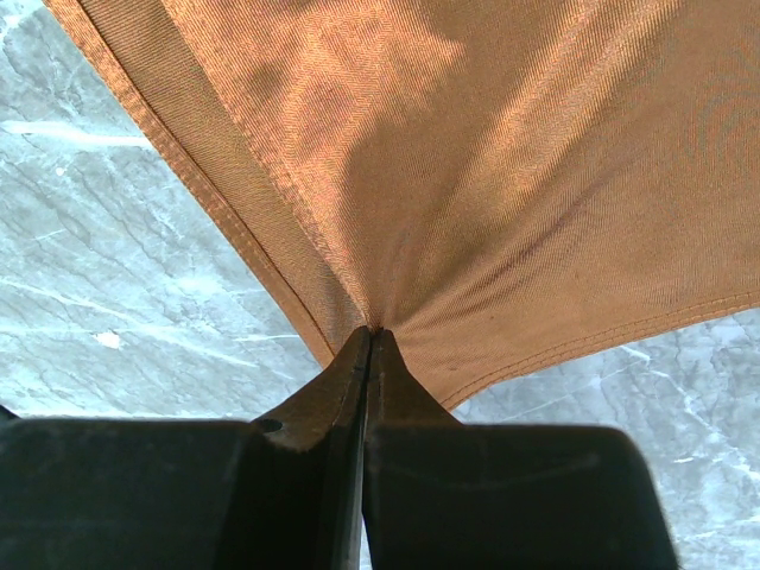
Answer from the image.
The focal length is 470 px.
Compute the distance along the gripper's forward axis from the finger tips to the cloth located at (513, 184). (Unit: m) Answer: Looks like 0.026 m.
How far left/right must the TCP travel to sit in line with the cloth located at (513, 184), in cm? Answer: 4.1 cm to the right, more or less.
